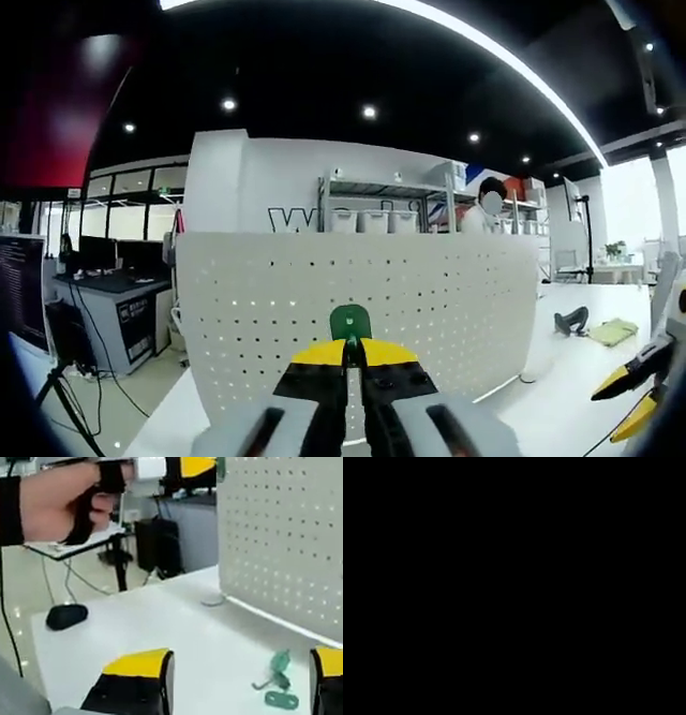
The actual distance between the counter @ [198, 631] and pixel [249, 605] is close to 14 centimetres.
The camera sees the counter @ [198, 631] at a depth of 51 centimetres.
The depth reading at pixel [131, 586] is 276 centimetres.
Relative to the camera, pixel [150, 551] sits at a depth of 288 centimetres.
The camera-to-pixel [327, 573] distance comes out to 38 centimetres.
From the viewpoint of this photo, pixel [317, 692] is 8 centimetres away.
